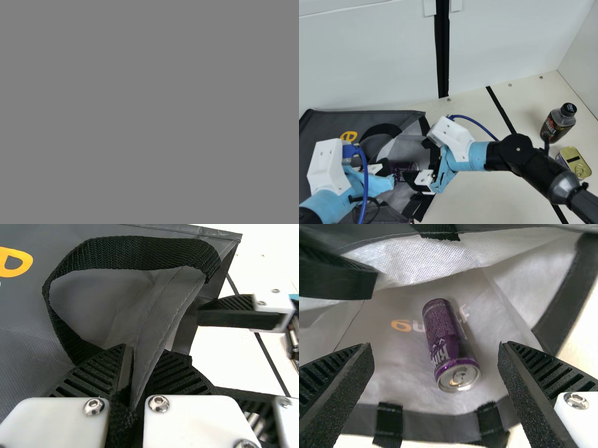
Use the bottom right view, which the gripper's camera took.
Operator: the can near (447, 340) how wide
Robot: About 5.2 cm
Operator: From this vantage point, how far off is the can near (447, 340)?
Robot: About 22.6 cm
